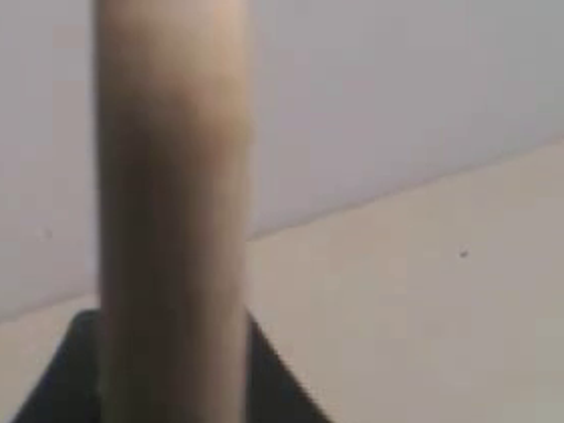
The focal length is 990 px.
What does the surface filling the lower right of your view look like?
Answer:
A plain, pale beige surface
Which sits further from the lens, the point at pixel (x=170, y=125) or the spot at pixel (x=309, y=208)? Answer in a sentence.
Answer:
My answer is the spot at pixel (x=309, y=208).
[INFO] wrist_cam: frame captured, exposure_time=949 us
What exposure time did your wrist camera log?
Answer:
949 us
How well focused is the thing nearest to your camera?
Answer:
It is very blurry and out of focus.
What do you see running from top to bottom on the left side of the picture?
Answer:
A blurry tan and brown cylindrical object
